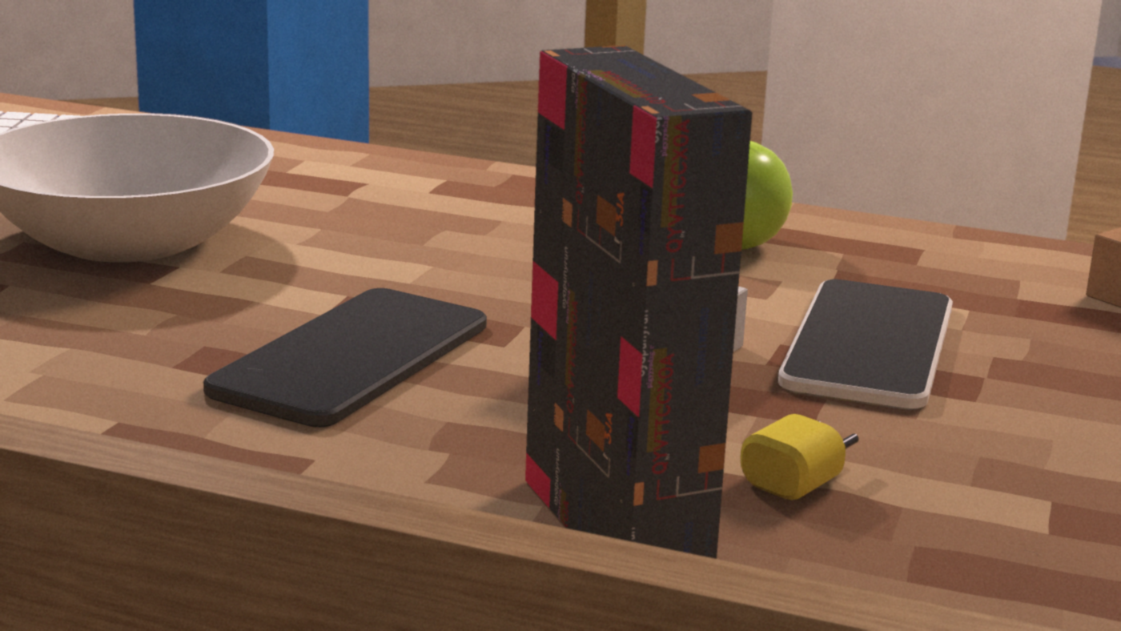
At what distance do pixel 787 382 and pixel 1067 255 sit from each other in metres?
0.295

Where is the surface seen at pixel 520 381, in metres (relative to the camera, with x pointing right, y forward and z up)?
(-0.019, 0.851, -0.032)

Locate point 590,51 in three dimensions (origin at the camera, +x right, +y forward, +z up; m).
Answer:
(0.012, 0.682, 0.103)

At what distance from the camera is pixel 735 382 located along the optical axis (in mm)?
860

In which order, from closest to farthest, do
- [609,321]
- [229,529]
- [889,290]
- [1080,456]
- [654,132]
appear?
1. [229,529]
2. [654,132]
3. [609,321]
4. [1080,456]
5. [889,290]

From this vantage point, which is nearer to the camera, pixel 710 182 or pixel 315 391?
pixel 710 182

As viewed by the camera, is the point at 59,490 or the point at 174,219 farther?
the point at 174,219

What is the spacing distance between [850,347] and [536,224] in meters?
0.245

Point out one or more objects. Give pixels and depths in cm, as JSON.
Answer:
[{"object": "box", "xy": [633, 296], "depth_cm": 62.7}, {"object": "phone", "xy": [344, 357], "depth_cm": 84.9}]

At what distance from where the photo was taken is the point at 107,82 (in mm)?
4466

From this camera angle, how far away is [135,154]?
107.4 cm

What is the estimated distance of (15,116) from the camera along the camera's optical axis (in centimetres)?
119.4

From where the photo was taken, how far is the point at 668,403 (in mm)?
638

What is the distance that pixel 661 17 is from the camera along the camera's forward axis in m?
4.874

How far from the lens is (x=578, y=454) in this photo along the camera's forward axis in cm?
69.2

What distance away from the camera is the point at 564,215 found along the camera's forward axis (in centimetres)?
67.7

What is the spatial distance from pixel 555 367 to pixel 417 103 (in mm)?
3898

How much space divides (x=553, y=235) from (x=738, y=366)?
218 mm
